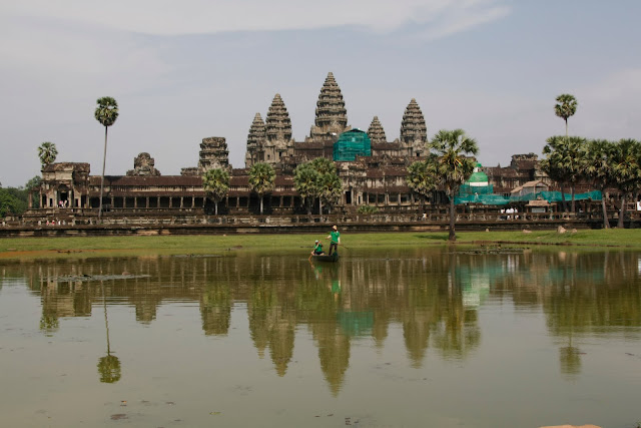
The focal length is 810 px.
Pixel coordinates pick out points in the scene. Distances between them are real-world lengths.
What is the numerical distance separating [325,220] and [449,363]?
65485mm

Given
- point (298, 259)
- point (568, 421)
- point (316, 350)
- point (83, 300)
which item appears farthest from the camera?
point (298, 259)

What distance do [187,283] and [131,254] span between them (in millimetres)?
22055

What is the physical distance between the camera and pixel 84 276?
3253 centimetres

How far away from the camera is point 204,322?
19406mm

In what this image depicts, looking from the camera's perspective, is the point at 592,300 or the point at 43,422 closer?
the point at 43,422

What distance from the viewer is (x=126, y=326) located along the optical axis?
19000mm

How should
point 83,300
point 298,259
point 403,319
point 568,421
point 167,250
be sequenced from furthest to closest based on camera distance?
point 167,250
point 298,259
point 83,300
point 403,319
point 568,421

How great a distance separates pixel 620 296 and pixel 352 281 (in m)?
9.62

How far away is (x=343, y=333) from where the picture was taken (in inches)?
677

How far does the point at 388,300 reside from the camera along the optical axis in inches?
897

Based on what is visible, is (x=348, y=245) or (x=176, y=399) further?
(x=348, y=245)

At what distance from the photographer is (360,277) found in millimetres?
30781

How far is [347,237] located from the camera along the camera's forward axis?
65.8 meters

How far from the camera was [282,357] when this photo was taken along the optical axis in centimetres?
1488

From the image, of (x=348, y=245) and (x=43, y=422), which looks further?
(x=348, y=245)

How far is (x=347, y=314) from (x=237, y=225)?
55.1 meters

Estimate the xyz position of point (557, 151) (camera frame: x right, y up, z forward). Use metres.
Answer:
(23.12, 6.06, 78.81)

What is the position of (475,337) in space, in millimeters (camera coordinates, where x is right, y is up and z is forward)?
(3177, -2529, 16578)

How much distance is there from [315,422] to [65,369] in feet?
18.3

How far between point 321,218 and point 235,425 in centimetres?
6897

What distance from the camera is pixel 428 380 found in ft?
42.3

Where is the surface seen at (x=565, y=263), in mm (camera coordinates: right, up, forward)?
(11184, -2241, 36875)
